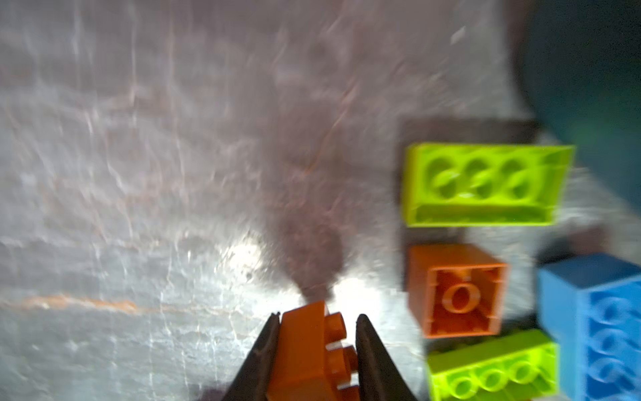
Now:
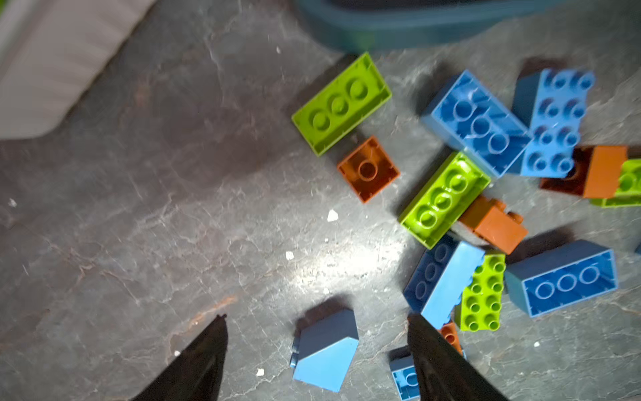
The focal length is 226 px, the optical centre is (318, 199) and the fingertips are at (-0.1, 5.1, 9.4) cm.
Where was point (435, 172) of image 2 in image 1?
[503, 340]
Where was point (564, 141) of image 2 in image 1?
out of view
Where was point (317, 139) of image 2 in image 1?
[420, 199]
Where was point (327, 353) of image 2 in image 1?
out of view
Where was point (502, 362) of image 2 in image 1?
out of view
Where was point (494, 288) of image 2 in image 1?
out of view
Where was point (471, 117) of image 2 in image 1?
[609, 324]
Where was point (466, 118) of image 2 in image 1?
[602, 321]
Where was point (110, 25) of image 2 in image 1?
out of view
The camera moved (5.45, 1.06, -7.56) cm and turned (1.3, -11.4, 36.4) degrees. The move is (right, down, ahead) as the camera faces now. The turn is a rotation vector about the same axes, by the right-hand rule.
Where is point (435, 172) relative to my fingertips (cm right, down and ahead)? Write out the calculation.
In image 1: (503, 340)
Lens distortion: small
With the camera's turn undone = (503, 340) rotated by (-1.3, 11.4, -36.4) degrees = (664, 193)
Parallax in x = 664 - 435 = 229 px
Pixels from centre = 664 - 318 = 346 px
Depth = (focal length × move right - pixels from centre × move ahead) / parallax = (226 × 5.45 - 346 × (-7.56)) / 229 = (1231.7 - (-2615.76)) / 229 = 3847.46 / 229 = 16.8 cm
Right of the camera ≈ 8.8 cm
Down from the camera ≈ -1.8 cm
Offset = (right, down, depth) - fingertips = (8.8, -1.8, 16.8) - (-0.1, 5.1, 9.4) = (8.9, -6.9, 7.4) cm
If I closed now, would that point be between the fingertips? no
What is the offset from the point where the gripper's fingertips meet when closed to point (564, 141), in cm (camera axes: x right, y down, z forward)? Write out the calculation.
In image 1: out of view, so can't triangulate
Estimated depth ≈ 14.7 cm
Right of the camera ≈ 16.1 cm
Down from the camera ≈ -3.5 cm
Offset = (right, down, depth) - fingertips = (16.1, -3.5, 14.7) - (-0.1, 5.1, 9.4) = (16.2, -8.6, 5.3) cm
If I closed now, would that point be between the fingertips? no
